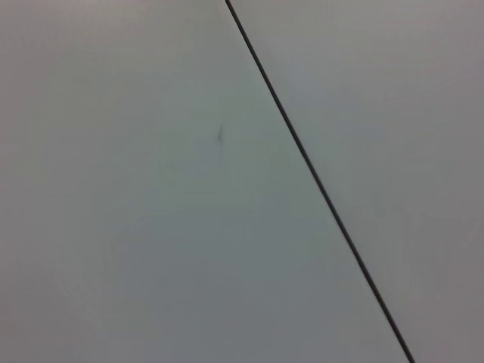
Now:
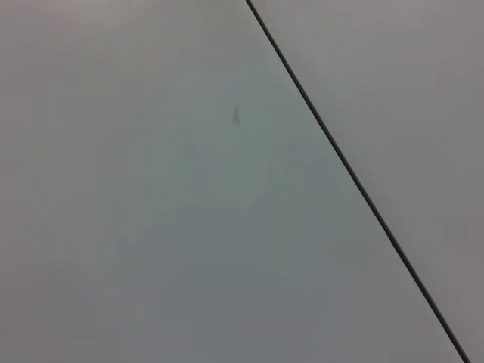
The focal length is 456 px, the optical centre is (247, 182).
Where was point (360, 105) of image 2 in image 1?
[337, 127]
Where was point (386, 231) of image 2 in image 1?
[354, 253]
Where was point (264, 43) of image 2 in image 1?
[247, 58]
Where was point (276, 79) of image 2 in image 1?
[256, 95]
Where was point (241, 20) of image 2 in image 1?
[226, 33]
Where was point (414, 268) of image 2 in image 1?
[378, 292]
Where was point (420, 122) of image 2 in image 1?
[393, 148]
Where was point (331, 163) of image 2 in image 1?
[305, 183]
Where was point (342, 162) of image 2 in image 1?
[315, 183]
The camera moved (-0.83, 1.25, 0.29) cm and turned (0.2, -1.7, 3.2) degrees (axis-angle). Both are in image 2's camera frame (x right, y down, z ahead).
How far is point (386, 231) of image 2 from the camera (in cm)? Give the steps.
Match in image 1: (354, 253)
Lens distortion: small
With the camera's turn undone = (354, 253) rotated by (-0.2, 1.7, -3.2) degrees = (372, 249)
Shift in y = 249 - 231 = 18 px
Pixels from centre = 249 - 182 = 67 px
Depth = (focal length * move down - pixels from centre * move ahead) / shift = (456 * 1.25 - 67 * 0.29) / 18 = (570 - 19.43) / 18 = 550.57 / 18 = 30.6 cm
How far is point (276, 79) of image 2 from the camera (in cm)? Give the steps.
Match in image 1: (256, 95)
Lens distortion: small
With the camera's turn undone = (256, 95) rotated by (-0.2, 1.7, -3.2) degrees = (265, 96)
Shift in y = 96 - 79 = 17 px
Pixels from centre = 96 - 182 = -86 px
Depth = (focal length * move down - pixels from centre * move ahead) / shift = (456 * 1.25 - (-86) * 0.29) / 17 = (570 - (-24.94)) / 17 = 594.94 / 17 = 35.0 cm
